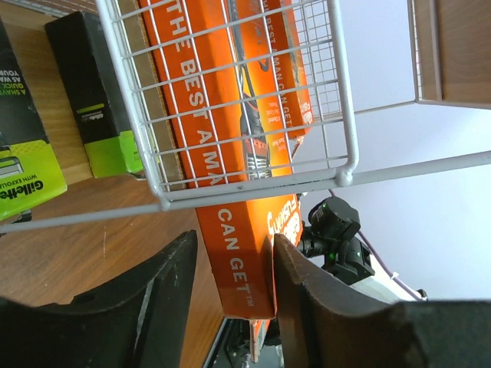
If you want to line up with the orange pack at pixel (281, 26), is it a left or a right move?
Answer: right
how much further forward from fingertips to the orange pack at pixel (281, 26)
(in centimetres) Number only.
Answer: 20.6
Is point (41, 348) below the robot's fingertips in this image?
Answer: yes
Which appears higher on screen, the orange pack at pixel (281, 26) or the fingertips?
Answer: the orange pack at pixel (281, 26)
